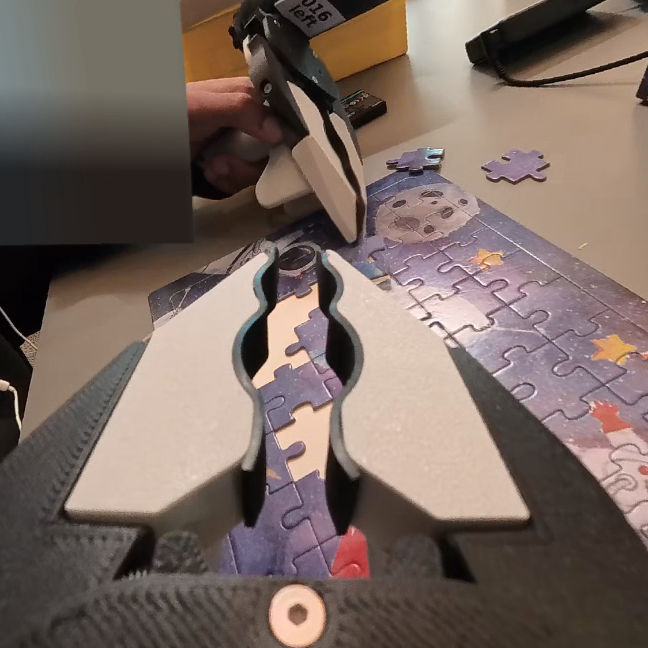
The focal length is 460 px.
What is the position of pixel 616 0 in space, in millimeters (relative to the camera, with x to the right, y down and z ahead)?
(270, -303, 429)

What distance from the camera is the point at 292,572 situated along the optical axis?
6.71 inches

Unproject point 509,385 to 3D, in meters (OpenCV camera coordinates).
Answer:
(0.075, 0.024, 0.197)

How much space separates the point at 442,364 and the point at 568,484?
2.8 cm

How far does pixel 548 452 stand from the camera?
76 millimetres

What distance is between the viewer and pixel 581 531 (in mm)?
66

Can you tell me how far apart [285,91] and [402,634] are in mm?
263

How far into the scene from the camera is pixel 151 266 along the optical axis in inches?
13.27

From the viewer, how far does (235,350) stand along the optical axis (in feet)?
0.301

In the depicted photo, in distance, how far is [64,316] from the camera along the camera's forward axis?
0.324 m

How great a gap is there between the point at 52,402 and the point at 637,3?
56.8 centimetres

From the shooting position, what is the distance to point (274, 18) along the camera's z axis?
0.285 m

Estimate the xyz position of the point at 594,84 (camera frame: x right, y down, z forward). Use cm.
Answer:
(19.6, -17.7, 34.1)

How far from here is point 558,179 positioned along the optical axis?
0.915 ft

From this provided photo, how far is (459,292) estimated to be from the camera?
0.783 ft
